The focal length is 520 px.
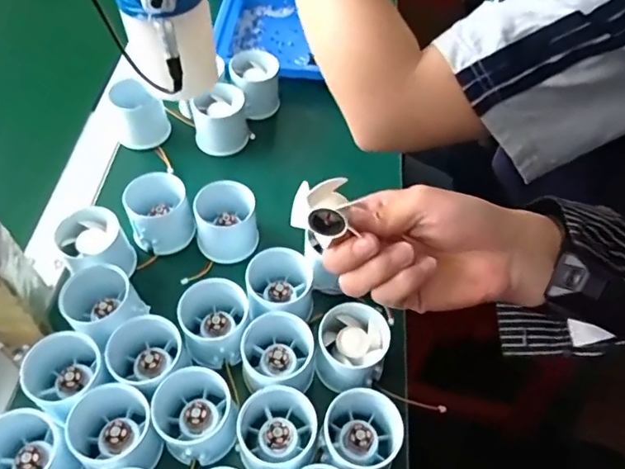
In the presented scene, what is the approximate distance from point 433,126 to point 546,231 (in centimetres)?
11.3

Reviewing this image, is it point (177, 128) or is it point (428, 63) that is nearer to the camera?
point (428, 63)

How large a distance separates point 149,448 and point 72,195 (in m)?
0.294

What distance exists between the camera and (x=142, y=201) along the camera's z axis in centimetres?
46.0

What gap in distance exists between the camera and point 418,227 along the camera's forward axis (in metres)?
0.334

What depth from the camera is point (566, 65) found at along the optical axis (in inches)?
14.41

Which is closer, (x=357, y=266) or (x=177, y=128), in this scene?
(x=357, y=266)

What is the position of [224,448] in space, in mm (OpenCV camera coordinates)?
(-62, 152, 367)

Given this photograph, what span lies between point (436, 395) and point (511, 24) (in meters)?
0.795

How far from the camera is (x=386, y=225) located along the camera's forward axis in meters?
0.329

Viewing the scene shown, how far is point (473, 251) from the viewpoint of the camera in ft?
1.109

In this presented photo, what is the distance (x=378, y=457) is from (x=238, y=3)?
0.598 meters

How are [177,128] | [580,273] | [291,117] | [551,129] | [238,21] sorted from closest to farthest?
[580,273] < [551,129] < [177,128] < [291,117] < [238,21]

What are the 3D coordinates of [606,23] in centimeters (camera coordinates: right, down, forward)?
(20.0, -14.4, 35.6)

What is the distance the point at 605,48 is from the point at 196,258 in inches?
14.26

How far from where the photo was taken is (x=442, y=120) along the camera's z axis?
15.40 inches

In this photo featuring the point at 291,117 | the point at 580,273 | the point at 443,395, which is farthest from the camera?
the point at 443,395

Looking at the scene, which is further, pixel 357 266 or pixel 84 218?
pixel 84 218

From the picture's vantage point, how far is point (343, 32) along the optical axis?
14.94 inches

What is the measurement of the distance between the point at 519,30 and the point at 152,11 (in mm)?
248

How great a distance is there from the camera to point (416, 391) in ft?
3.382

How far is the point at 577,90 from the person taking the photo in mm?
385

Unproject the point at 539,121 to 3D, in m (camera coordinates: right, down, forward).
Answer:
(0.177, -0.088, 0.406)
